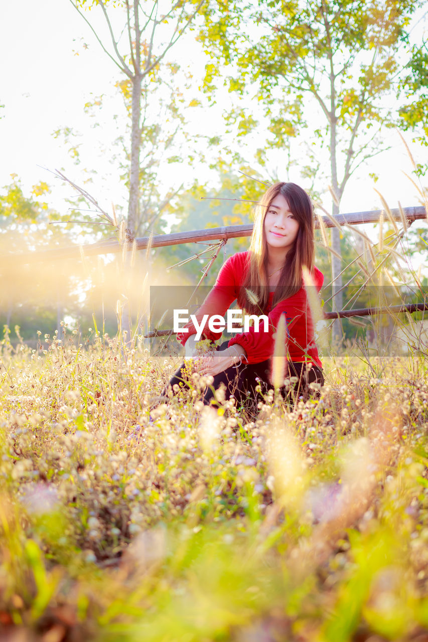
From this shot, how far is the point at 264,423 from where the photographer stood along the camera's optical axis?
219cm

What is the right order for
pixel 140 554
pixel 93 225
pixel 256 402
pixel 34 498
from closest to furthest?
pixel 140 554 → pixel 34 498 → pixel 256 402 → pixel 93 225

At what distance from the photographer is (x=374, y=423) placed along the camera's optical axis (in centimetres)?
199

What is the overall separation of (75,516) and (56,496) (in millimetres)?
174

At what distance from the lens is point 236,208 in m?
11.7

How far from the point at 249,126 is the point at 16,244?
33780 mm

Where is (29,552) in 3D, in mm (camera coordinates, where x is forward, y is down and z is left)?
(946, 496, 395)

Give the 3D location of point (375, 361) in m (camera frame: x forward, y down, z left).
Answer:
(2.86, 0.26, -1.04)

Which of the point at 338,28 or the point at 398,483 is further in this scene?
the point at 338,28

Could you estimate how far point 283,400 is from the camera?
2.29 meters

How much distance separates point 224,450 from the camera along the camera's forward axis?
1744mm

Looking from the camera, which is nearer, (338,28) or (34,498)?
(34,498)

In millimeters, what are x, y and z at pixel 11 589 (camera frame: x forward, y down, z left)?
(888, 538, 407)

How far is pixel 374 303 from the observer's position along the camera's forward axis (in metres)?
2.73

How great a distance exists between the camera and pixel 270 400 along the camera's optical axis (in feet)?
6.60

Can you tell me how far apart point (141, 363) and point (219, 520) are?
6.24 feet

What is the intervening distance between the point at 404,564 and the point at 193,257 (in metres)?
2.97

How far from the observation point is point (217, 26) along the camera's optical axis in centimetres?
884

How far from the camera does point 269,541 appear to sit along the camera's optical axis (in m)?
1.09

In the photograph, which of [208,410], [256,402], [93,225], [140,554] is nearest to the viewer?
[140,554]

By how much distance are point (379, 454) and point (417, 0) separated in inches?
386

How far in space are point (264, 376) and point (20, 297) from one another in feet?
113

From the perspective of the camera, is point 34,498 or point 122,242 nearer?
point 34,498
